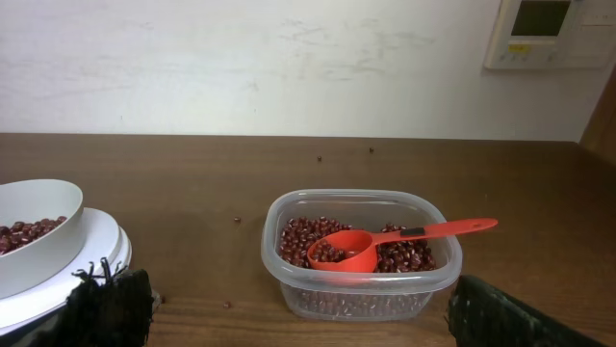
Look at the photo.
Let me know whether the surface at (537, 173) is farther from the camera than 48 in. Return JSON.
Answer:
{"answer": false}
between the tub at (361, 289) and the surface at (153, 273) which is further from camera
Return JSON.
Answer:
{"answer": "surface at (153, 273)"}
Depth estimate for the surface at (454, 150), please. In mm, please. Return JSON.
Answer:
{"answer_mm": 583}
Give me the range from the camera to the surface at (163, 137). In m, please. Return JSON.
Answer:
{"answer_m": 0.606}
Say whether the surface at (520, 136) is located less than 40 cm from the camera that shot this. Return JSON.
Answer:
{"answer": false}
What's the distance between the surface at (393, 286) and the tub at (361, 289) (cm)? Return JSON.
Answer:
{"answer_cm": 2.3}
